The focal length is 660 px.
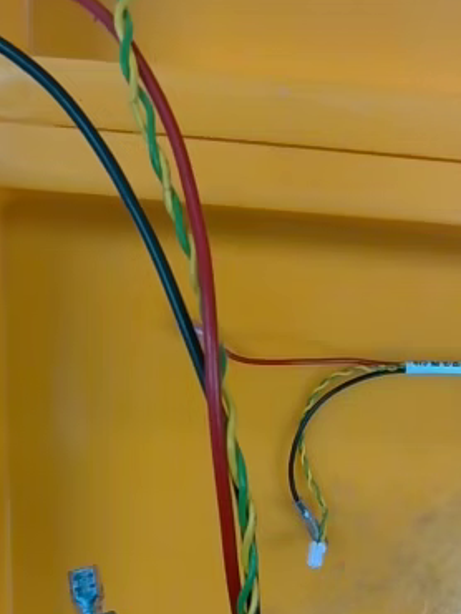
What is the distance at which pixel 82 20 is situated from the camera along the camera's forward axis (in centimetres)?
22.0

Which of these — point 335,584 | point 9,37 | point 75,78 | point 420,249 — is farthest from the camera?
point 335,584

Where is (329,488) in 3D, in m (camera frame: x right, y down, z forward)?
(0.038, 0.070, 0.247)

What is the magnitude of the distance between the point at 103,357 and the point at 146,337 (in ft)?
0.058

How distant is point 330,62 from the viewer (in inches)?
8.66

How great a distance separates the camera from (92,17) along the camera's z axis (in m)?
0.216

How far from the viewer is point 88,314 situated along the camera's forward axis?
0.236 meters

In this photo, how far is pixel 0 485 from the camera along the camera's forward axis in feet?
0.810

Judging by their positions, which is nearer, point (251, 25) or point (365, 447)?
point (251, 25)

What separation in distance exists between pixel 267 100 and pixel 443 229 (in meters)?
0.057

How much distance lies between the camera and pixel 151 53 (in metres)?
0.221

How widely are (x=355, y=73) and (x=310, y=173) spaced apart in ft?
0.245

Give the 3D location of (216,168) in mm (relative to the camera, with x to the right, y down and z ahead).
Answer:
(-3, -33, 163)

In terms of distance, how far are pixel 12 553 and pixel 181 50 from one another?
196 mm

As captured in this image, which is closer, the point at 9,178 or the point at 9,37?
the point at 9,178

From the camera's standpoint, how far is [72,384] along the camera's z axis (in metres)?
0.241

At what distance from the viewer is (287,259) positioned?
231mm

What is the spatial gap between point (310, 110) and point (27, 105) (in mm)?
67

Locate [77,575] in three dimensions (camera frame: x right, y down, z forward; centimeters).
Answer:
(-6.1, 10.6, 25.2)

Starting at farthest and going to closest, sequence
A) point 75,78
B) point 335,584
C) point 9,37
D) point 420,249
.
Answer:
point 335,584 > point 420,249 > point 9,37 > point 75,78

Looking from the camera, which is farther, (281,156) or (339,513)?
(339,513)

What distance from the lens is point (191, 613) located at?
0.843 ft

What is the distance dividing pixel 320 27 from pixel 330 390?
0.122m
